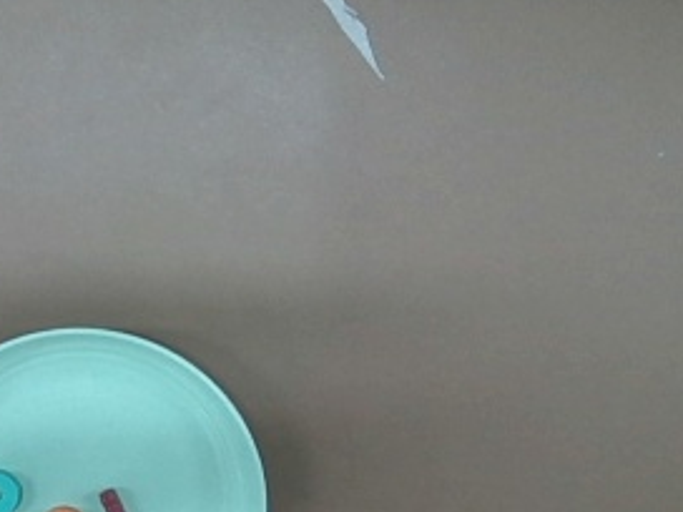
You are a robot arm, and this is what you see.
**Question:** How far away does pixel 214,181 sit from the point where this was shot?
**Answer:** around 0.520 metres

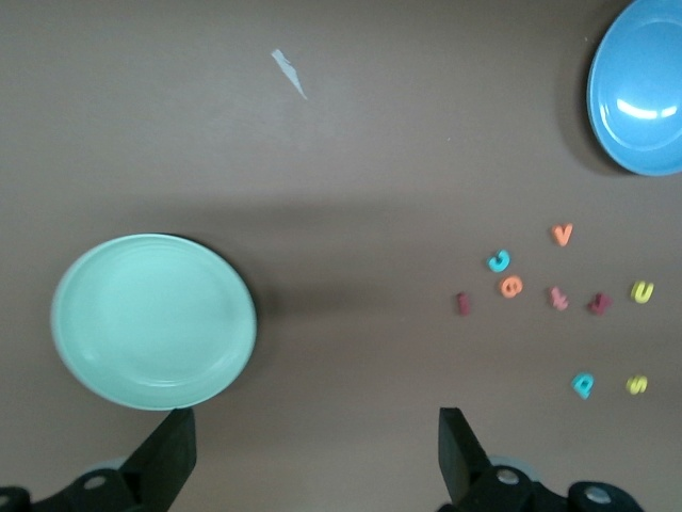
**Question:** How far away does the green plate @ 156,320 sit from the point where this was shot?
**Answer:** around 0.446 metres

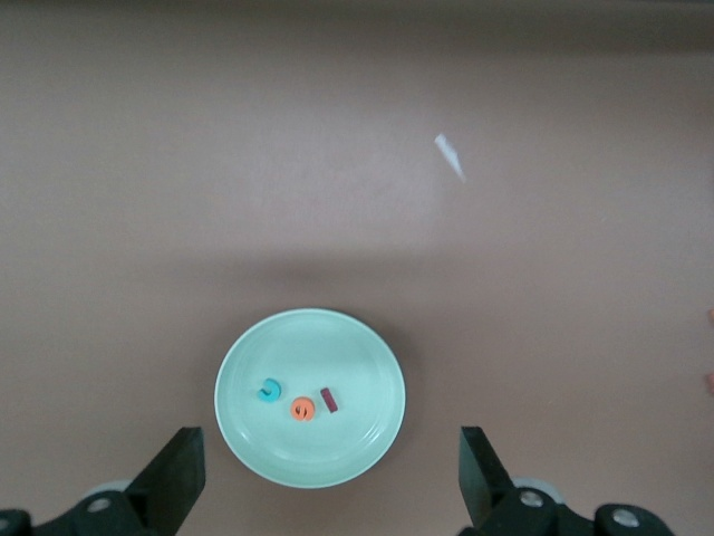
**Question:** How far away does the green plate @ 309,396 sit from the point where this was shot?
**Answer:** around 0.468 metres

